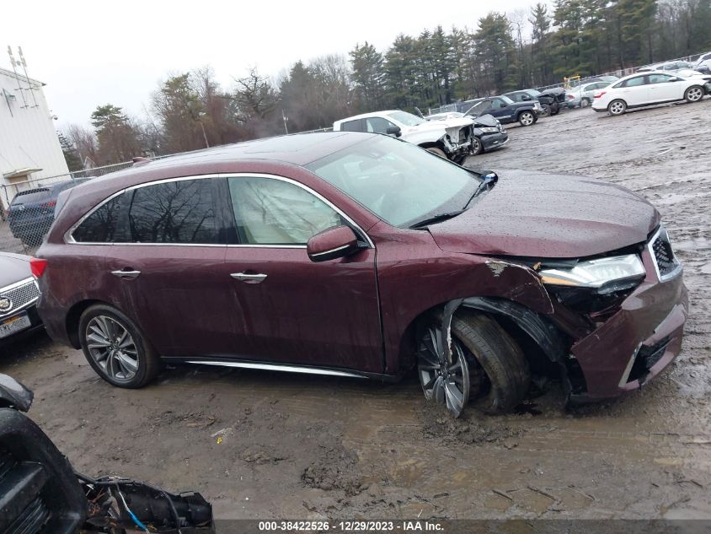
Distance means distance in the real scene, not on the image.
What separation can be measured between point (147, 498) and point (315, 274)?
1.51 meters

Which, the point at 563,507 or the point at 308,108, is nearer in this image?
the point at 563,507

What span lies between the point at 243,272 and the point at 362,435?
1.31m

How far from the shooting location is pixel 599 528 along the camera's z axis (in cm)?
233

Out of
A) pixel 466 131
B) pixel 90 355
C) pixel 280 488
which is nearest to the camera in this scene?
pixel 280 488

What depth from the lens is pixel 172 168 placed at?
4.01 m

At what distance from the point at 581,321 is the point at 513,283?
0.39 metres

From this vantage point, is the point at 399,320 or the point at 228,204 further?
the point at 228,204

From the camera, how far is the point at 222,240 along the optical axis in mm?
3697

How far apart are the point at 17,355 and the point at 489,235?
227 inches

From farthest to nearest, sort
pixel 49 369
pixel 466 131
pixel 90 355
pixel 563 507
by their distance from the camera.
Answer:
pixel 466 131 > pixel 49 369 > pixel 90 355 > pixel 563 507

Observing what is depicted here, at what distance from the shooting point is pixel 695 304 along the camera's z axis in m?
4.08

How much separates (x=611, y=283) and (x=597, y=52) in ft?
219

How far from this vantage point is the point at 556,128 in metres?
20.9

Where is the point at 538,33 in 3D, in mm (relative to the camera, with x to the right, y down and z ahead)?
(22610, -28794, 65829)

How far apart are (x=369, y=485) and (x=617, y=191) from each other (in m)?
2.43

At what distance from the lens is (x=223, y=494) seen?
10.1 ft

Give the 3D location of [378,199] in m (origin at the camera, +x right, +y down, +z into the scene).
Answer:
(0.15, -0.43, 3.43)

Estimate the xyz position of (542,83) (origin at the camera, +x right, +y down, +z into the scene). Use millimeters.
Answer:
(22435, -22080, 64141)

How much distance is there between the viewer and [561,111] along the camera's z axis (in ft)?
100

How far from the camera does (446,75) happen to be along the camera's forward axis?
65.9 metres

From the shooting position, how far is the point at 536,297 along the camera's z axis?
273 cm

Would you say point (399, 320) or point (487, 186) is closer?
point (399, 320)
